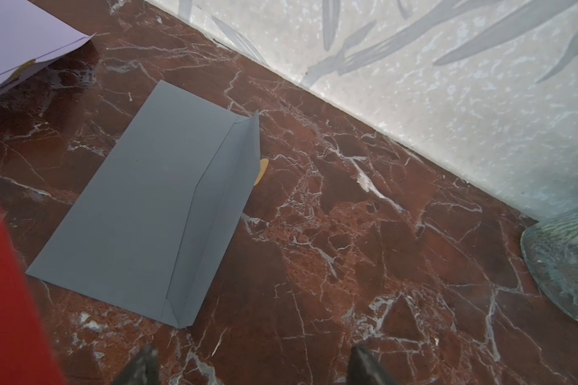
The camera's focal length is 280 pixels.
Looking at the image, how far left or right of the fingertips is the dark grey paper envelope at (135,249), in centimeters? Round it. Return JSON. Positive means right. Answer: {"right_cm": -9}
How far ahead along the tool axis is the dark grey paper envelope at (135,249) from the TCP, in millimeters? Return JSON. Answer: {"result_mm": 116}
